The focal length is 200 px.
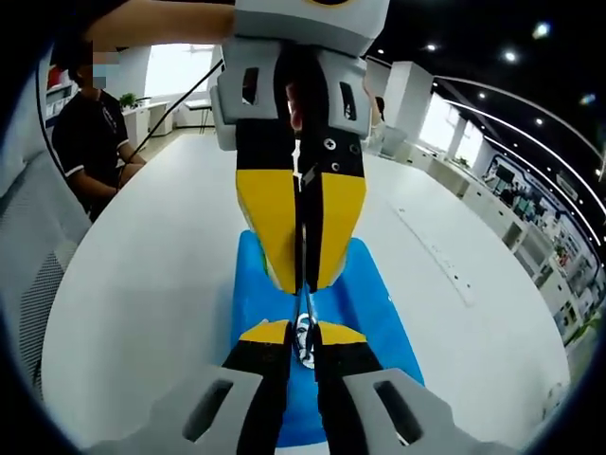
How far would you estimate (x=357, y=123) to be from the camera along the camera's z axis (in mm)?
81

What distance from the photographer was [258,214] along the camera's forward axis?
6.7 cm

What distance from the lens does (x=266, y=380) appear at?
5.3cm

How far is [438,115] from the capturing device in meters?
3.589

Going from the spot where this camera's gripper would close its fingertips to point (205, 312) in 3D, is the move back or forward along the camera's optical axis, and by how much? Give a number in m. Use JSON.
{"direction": "forward", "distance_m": 0.029}

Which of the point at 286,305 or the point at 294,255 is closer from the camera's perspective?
the point at 294,255

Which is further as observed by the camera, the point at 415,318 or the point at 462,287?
the point at 462,287

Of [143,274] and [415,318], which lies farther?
[415,318]

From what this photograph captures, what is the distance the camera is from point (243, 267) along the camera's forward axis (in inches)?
5.97

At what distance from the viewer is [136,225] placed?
0.207m

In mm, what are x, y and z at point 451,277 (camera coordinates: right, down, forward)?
(247, 76, 265)

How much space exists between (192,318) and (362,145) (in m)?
0.182

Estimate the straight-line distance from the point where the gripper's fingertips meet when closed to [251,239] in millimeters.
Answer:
87

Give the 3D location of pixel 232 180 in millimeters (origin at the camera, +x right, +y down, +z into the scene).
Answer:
(-138, -98, 355)

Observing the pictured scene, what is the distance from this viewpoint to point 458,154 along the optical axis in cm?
414.1

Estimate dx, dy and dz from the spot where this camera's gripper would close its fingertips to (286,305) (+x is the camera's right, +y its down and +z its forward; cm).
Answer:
(-2.1, 0.8, 5.4)

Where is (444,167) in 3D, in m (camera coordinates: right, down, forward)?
(2.048, -0.950, 2.295)

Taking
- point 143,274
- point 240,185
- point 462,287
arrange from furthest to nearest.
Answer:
point 462,287
point 143,274
point 240,185

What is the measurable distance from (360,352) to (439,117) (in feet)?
18.993

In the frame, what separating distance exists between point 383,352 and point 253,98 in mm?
188

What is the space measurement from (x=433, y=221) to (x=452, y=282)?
211mm

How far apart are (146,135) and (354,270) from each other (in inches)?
151.79

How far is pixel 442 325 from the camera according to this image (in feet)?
0.615

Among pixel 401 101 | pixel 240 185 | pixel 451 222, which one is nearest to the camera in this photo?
pixel 240 185

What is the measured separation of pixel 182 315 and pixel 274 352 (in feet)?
0.402

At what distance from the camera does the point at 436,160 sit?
7.681ft

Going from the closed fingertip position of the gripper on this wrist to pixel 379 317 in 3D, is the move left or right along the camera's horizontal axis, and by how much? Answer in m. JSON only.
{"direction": "right", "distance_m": 0.059}
